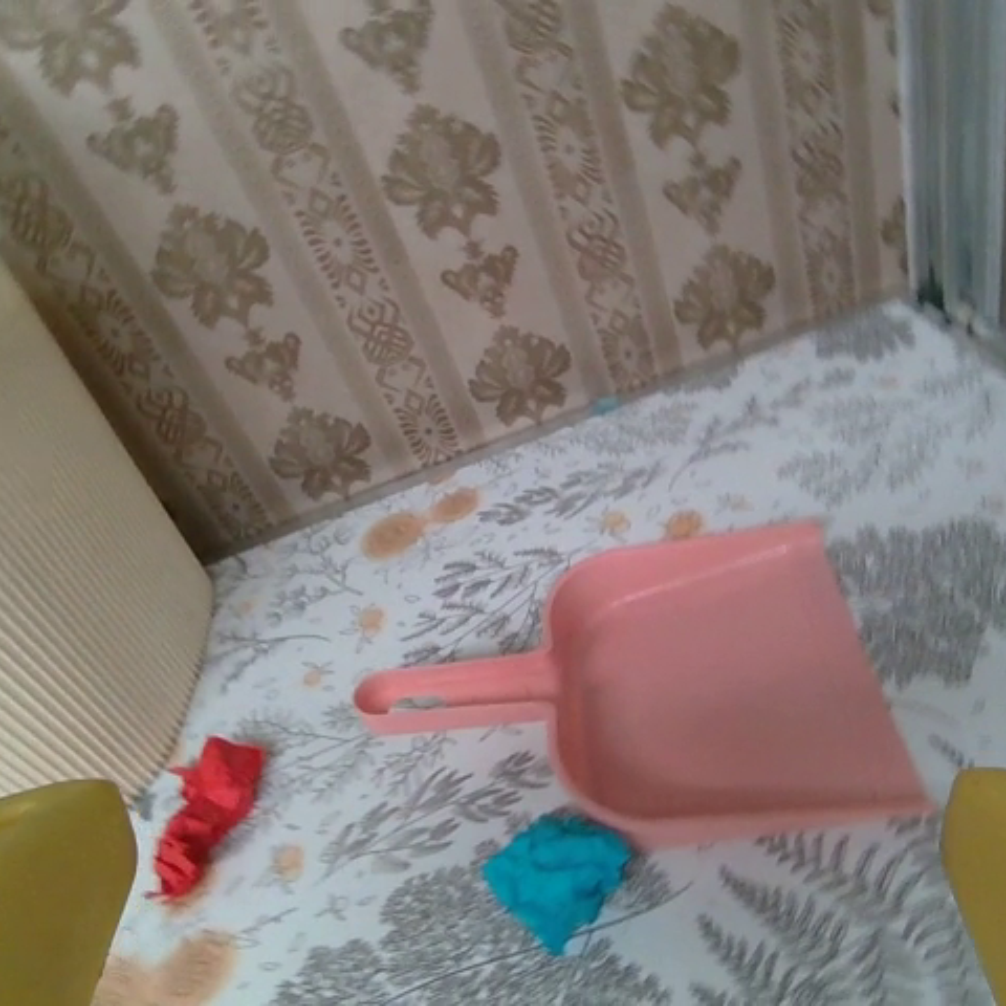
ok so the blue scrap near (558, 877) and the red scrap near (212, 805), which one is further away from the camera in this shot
the red scrap

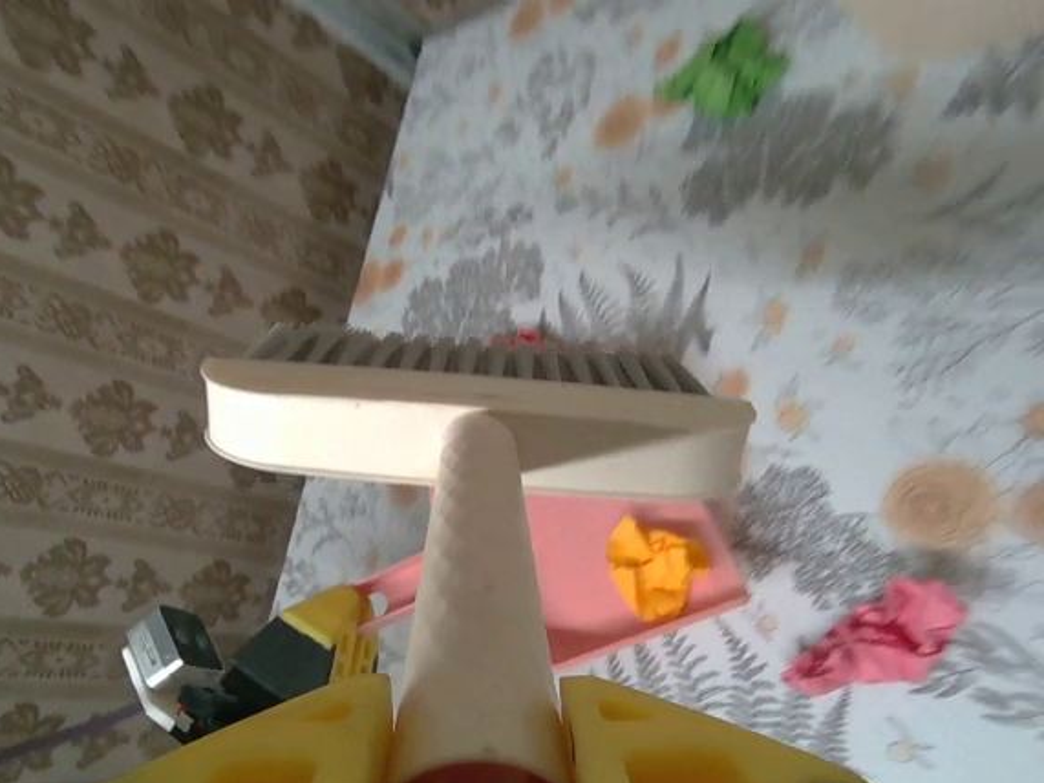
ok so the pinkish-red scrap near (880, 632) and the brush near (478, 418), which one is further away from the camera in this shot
the pinkish-red scrap

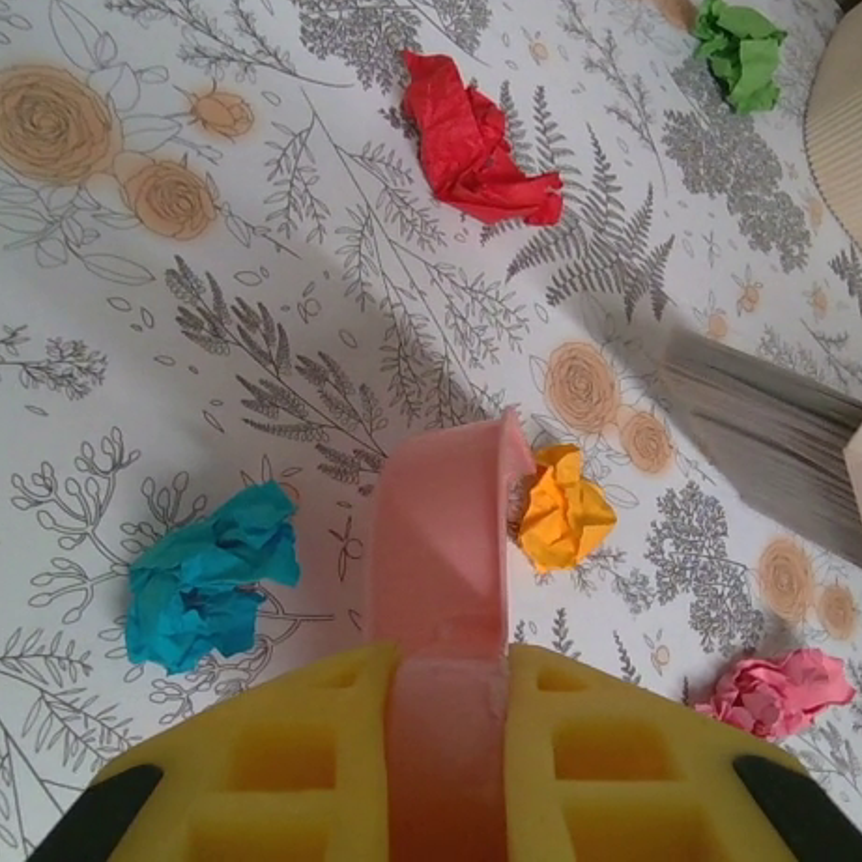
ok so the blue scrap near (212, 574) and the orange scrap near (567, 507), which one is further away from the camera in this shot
the orange scrap

